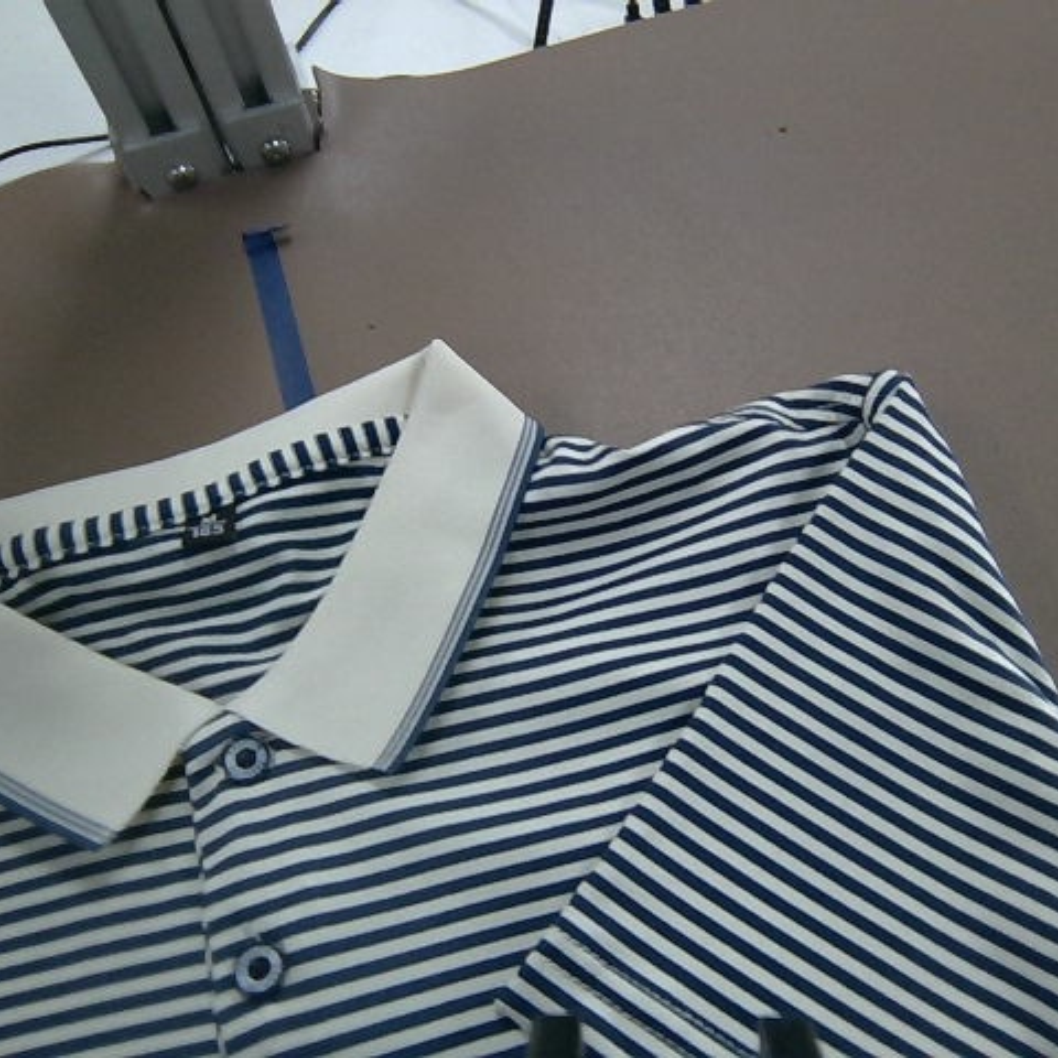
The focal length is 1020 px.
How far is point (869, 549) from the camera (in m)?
0.264
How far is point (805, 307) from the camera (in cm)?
32.4
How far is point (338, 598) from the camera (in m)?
0.272
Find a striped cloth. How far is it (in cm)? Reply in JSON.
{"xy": [746, 765], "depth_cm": 24.3}
